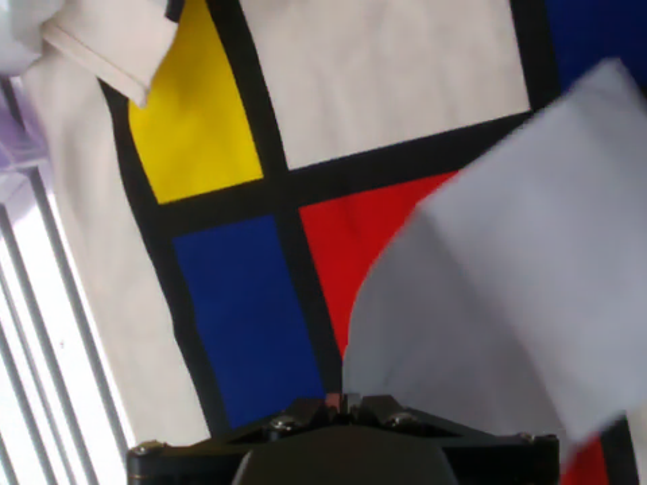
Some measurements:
**Please report the distance between the lens and the point at [27, 396].**
Estimated at 52.2 cm.

**Please report the distance between the lens and the point at [134, 423].**
Estimated at 50.3 cm.

**Please report the distance between the lens and the point at [121, 336].**
Estimated at 48.6 cm.

**Please report the distance between the lens and the point at [86, 244].**
Estimated at 47.3 cm.

**Please report the distance between the lens and the point at [86, 456].**
Estimated at 52.2 cm.

